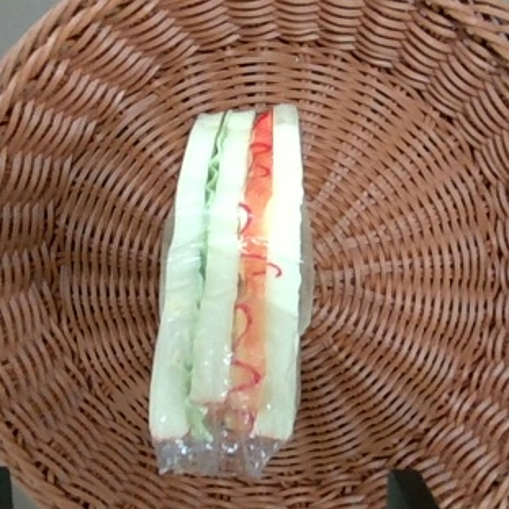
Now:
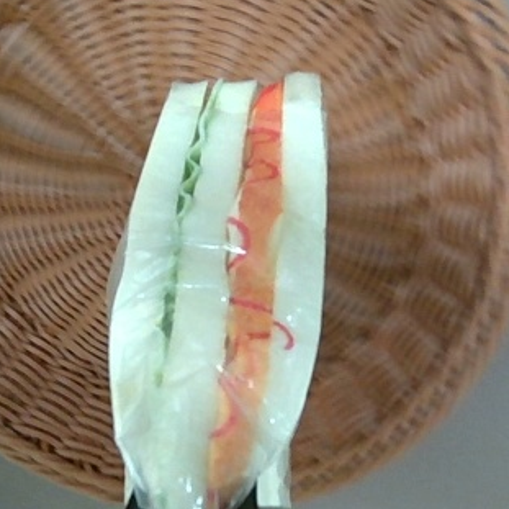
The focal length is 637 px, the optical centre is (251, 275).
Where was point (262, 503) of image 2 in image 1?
moved
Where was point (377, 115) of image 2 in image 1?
[462, 238]
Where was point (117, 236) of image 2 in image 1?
hidden
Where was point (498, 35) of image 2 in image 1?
out of view
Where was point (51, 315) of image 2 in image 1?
[111, 374]
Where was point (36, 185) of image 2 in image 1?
[127, 247]
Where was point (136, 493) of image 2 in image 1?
on the gripper
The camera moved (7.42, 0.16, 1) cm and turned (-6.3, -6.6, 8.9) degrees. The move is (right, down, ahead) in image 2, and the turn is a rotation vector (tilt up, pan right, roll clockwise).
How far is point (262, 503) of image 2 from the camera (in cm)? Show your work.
In image 1: it moved, so can't triangulate
Depth by eye ≈ 12.8 cm
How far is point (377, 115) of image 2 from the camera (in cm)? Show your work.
In image 1: (462, 238)
Lens distortion: small
Corrected for the turn = (462, 238) rotated by (6.3, 6.6, -8.9) degrees = (536, 123)
Shift in x = 536 − 377 = 159 px
Pixels from centre = 536 − 251 = 285 px
Depth = (focal length × move right − pixels from centre × move ahead) / shift = (637 × 7.42 − 285 × 1) / 159 = (4726.54 − 285) / 159 = 4441.54 / 159 = 27.9 cm
